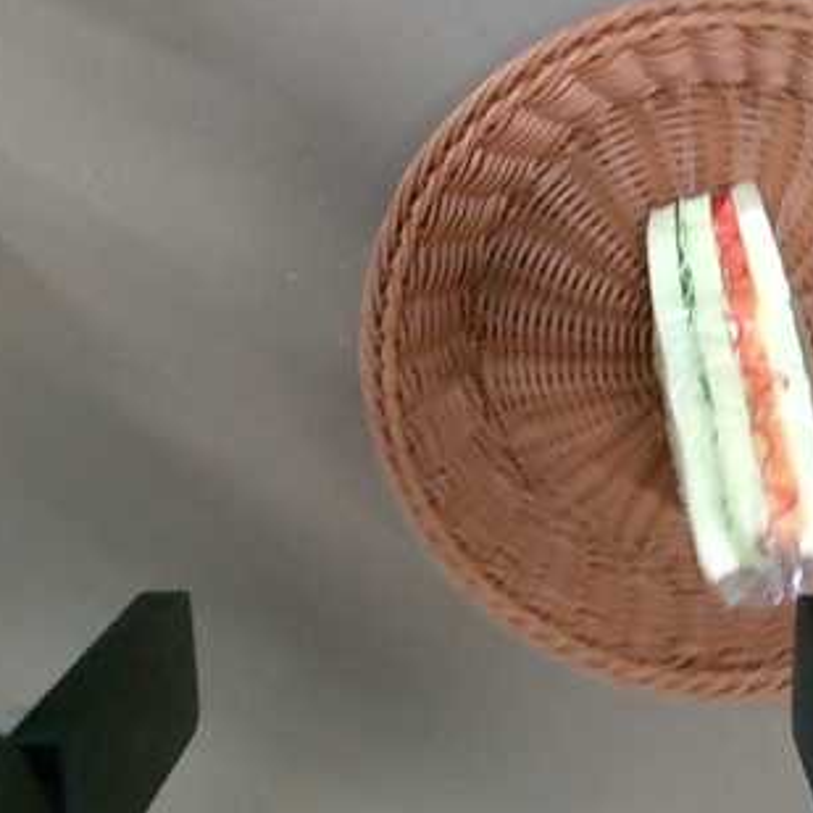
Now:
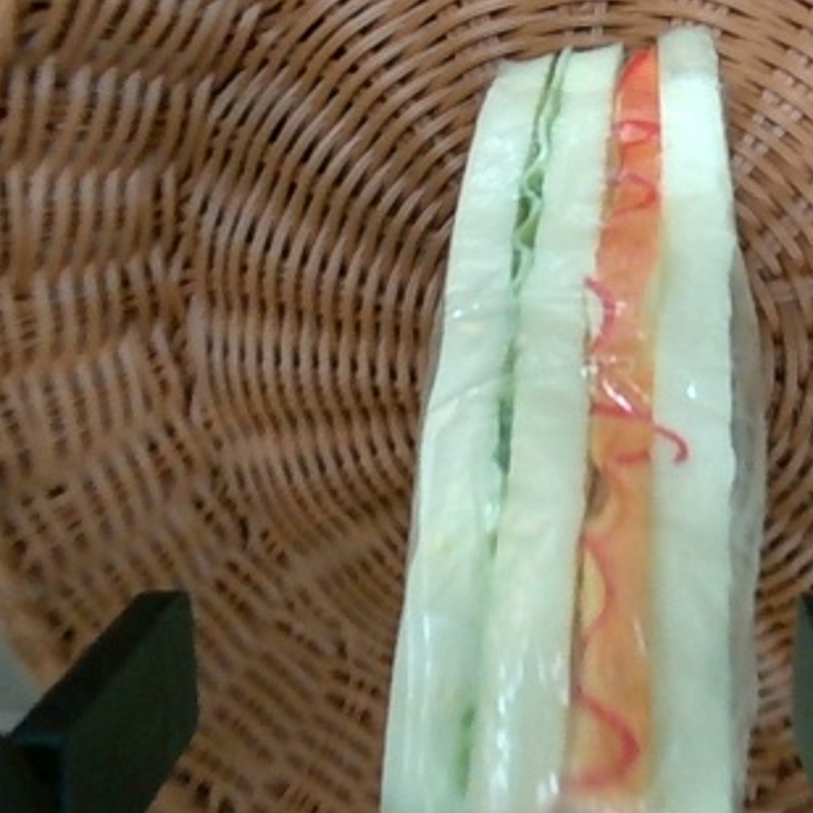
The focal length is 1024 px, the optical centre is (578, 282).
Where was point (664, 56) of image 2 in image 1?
[735, 199]
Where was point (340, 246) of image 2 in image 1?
[567, 314]
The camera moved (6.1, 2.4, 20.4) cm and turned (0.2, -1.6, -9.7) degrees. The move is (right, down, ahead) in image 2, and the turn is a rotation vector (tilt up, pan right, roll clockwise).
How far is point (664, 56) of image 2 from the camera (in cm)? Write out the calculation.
Match in image 1: (735, 199)
Lens distortion: small
With the camera's turn undone = (735, 199) rotated by (-0.2, 1.6, 9.7) degrees = (776, 232)
Shift in y = 232 − 56 = 176 px
Pixels from centre = 232 − 282 = -50 px
Depth = (focal length × move down − pixels from centre × move ahead) ÷ shift = (1024 × 2.4 − (-50) × 20.4) ÷ 176 = (2457.6 − (-1020)) ÷ 176 = 3477.6 ÷ 176 = 19.8 cm
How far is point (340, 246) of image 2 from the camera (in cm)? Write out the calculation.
Match in image 1: (567, 314)
Lens distortion: small
With the camera's turn undone = (567, 314) rotated by (-0.2, 1.6, 9.7) degrees = (590, 318)
Shift in x = 590 − 340 = 250 px
Pixels from centre = 590 − 578 = 12 px
Depth = (focal length × move right − pixels from centre × move ahead) ÷ shift = (1024 × 6.1 − 12 × 20.4) ÷ 250 = (6246.4 − 244.8) ÷ 250 = 6001.6 ÷ 250 = 24.0 cm
